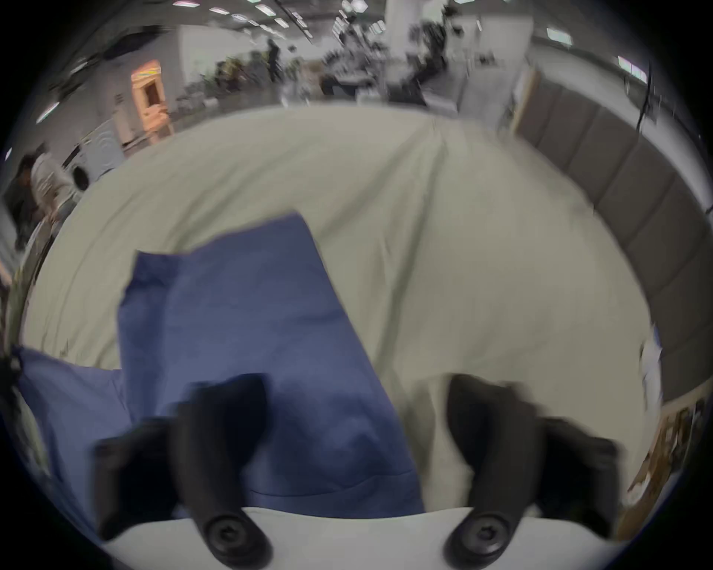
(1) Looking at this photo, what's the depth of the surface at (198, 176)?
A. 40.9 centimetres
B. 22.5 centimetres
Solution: B
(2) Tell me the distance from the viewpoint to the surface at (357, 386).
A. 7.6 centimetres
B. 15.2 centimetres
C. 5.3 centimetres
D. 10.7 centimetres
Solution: D
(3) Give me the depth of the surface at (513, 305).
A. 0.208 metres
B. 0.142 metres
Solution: B
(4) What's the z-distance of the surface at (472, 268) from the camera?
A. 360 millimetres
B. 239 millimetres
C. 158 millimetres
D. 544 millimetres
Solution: C
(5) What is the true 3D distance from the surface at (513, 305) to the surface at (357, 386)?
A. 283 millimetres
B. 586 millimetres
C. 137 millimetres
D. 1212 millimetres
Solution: C
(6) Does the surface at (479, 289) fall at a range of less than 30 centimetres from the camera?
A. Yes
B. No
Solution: A
